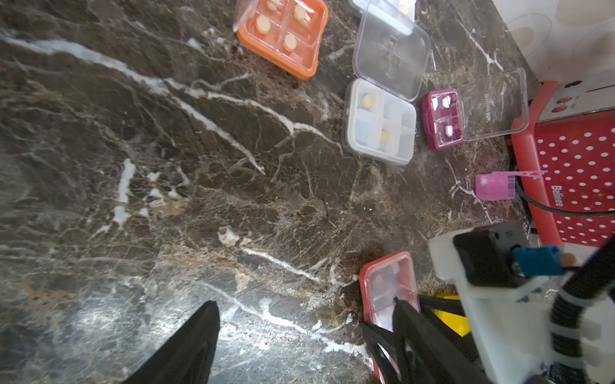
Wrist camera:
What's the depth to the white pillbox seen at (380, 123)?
215 mm

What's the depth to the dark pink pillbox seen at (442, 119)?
285 mm

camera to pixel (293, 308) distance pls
194 mm

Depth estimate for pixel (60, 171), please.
124 mm

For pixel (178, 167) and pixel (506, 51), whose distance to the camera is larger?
Pixel (506, 51)

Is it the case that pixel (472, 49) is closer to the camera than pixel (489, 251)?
No

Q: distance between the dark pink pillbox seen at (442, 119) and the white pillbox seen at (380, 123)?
130 mm

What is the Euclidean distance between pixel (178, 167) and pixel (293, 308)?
145 mm

